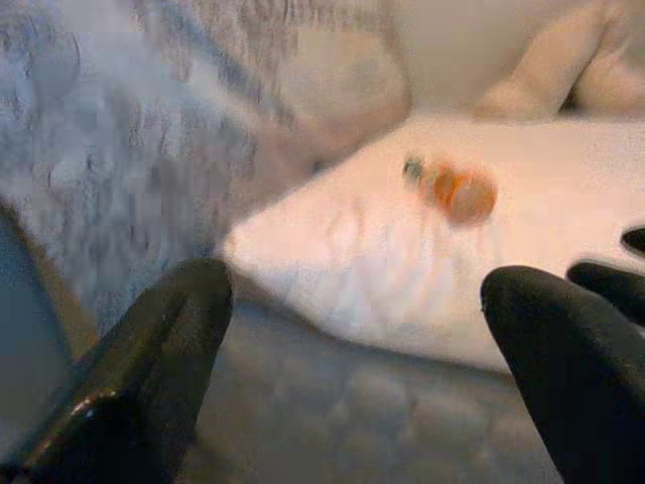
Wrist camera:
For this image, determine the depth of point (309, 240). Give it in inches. 17.6
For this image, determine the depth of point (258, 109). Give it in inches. 21.0
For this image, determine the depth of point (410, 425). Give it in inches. 16.2
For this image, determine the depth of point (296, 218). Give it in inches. 19.3
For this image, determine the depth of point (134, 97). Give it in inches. 15.2
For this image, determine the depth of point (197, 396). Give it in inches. 3.1
